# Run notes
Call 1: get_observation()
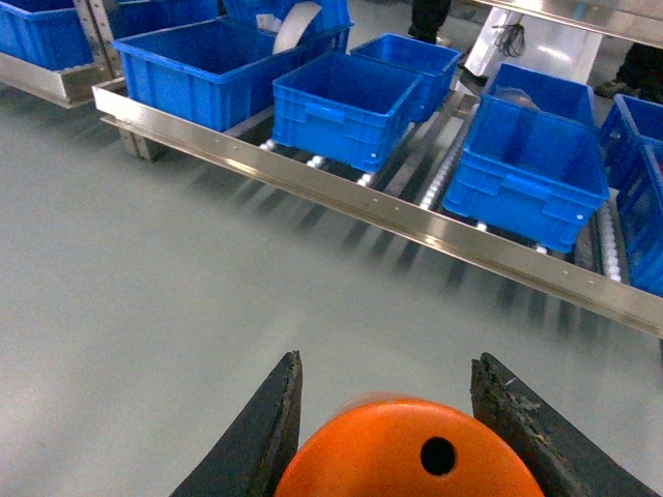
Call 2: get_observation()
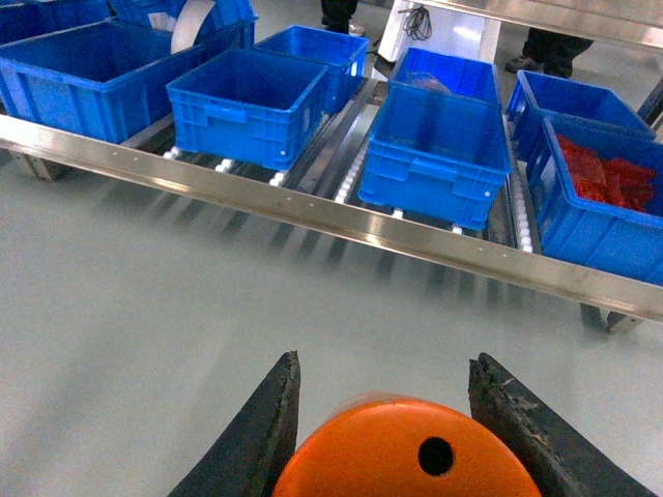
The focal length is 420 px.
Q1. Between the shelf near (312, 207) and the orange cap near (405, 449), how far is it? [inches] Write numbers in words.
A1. thirty-eight inches

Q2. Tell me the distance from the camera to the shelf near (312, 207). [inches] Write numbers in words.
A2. forty inches

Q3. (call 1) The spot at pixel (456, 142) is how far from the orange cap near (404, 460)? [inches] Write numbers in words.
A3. fifty-seven inches

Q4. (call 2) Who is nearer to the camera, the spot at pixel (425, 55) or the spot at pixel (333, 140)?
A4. the spot at pixel (333, 140)

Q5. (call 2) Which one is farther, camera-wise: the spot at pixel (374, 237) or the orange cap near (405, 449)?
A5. the spot at pixel (374, 237)

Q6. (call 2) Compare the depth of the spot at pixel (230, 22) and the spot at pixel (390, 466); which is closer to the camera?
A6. the spot at pixel (390, 466)

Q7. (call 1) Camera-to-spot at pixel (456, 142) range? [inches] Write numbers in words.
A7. fifty-five inches

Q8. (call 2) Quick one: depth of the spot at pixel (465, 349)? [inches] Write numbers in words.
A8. forty-seven inches

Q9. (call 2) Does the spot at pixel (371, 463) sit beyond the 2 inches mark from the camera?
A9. yes

